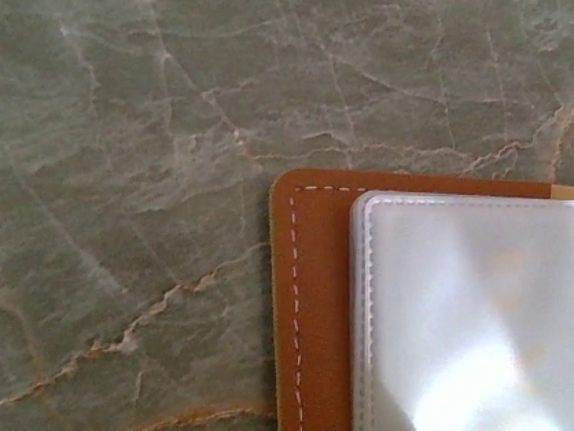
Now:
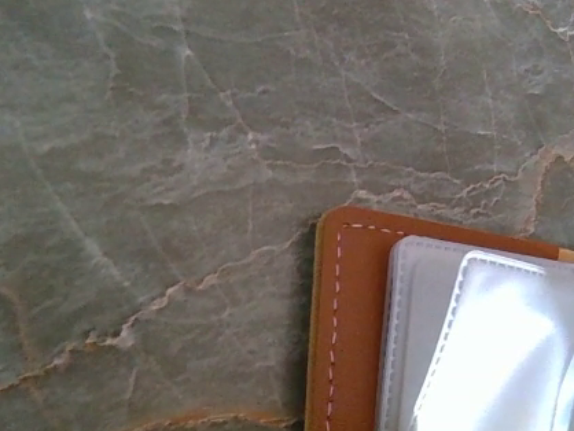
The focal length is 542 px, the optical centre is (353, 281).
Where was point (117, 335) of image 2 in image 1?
[120, 341]
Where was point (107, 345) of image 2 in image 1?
[111, 351]
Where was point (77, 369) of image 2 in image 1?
[85, 376]
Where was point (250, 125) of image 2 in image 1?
[236, 122]
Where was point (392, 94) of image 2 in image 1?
[385, 71]
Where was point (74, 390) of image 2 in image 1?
[84, 395]
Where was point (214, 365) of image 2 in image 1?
[218, 363]
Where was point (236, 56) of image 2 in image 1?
[216, 53]
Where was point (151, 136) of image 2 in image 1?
[137, 144]
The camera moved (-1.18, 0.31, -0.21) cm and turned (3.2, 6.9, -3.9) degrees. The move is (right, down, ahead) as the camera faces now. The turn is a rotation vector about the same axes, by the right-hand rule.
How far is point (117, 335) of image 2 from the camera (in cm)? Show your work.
In image 1: (120, 341)
Lens distortion: small
Corrected for the turn = (120, 341) rotated by (-3.2, -6.9, 3.9) degrees = (31, 357)
Shift in x = 31 - 117 = -86 px
Pixels from centre = 31 - 353 = -322 px
Depth = (focal length * move right - pixels from centre * move ahead) / shift = (542 * (-1.18) - (-322) * (-0.21)) / (-86) = (-639.56 - 67.62) / (-86) = -707.18 / (-86) = 8.2 cm
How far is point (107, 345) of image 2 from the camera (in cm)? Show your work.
In image 1: (111, 351)
Lens distortion: small
Corrected for the turn = (111, 351) rotated by (-3.2, -6.9, 3.9) degrees = (20, 367)
Shift in x = 20 - 107 = -87 px
Pixels from centre = 20 - 353 = -333 px
Depth = (focal length * move right - pixels from centre * move ahead) / shift = (542 * (-1.18) - (-333) * (-0.21)) / (-87) = (-639.56 - 69.93) / (-87) = -709.49 / (-87) = 8.2 cm
